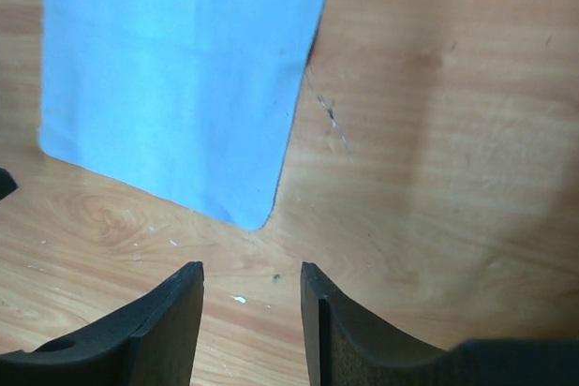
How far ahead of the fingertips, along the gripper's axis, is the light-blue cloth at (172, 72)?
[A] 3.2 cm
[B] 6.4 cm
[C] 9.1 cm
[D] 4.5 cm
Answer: [C]
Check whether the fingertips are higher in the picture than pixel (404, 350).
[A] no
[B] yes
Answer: [B]
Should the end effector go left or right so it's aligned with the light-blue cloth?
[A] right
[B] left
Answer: [B]
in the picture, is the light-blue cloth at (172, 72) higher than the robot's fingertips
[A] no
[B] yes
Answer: [B]
